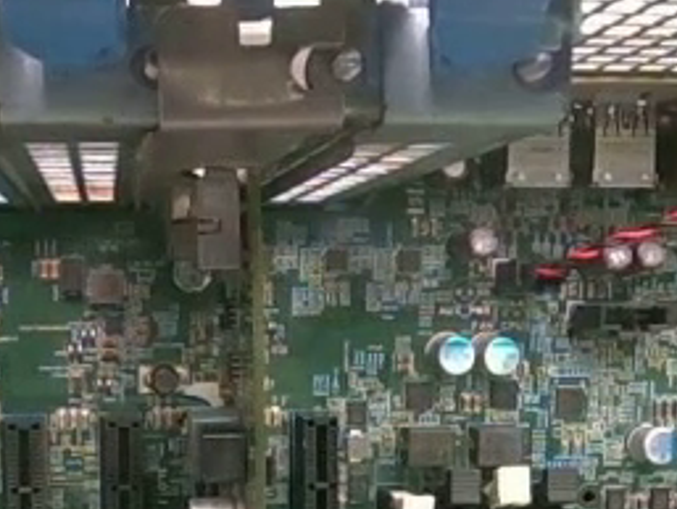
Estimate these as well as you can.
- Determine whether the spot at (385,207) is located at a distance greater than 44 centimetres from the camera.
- no
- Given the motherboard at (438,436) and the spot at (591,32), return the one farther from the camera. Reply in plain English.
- That's the motherboard at (438,436).
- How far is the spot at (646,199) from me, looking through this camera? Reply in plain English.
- Roughly 23.4 centimetres.
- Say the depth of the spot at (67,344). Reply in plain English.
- The spot at (67,344) sits about 21.2 centimetres away.
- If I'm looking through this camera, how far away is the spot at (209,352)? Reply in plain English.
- Somewhere near 21.8 centimetres.
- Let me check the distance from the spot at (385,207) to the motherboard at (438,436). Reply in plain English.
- Best guess: 5.0 centimetres.
